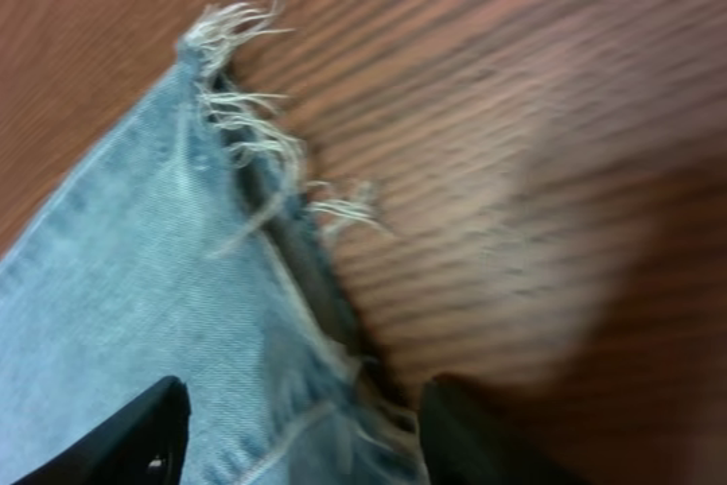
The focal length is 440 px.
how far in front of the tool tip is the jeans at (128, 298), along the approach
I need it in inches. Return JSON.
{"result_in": 2.3}
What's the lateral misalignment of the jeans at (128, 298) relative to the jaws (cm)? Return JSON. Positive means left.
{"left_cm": 6.1}
